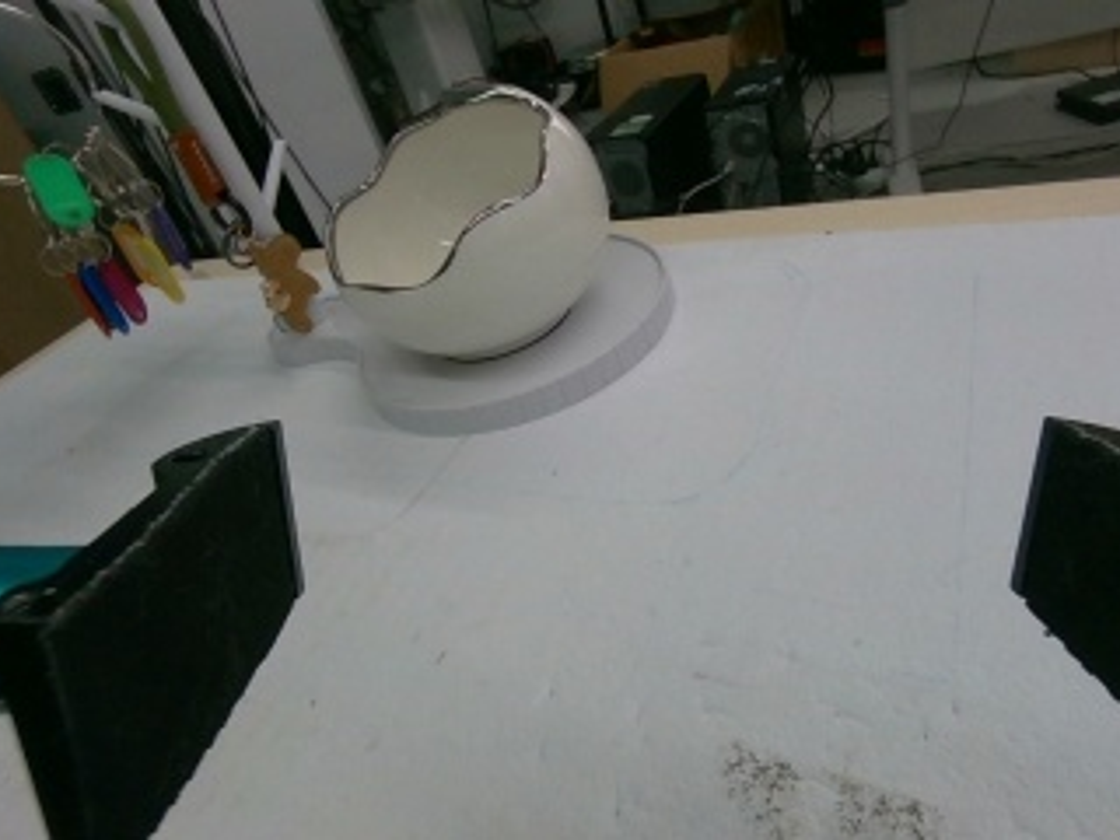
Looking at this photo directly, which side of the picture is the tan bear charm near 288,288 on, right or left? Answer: Left
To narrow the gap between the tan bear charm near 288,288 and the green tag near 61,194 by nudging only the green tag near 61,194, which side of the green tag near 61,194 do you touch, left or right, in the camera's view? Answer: Left
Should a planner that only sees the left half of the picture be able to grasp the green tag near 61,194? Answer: Yes
